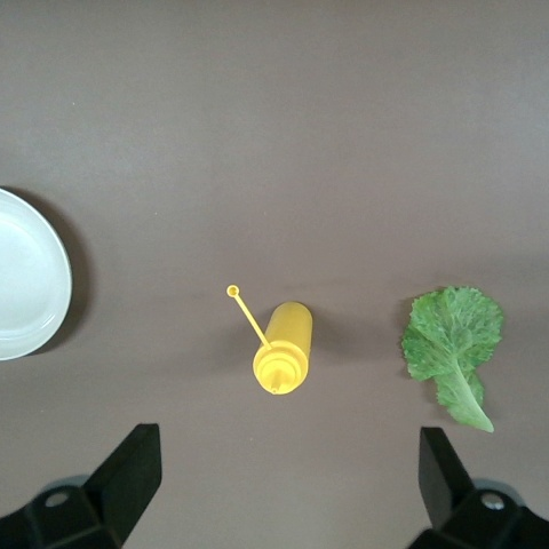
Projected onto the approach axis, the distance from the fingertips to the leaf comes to 32.8 centimeters.
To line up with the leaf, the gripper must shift right.
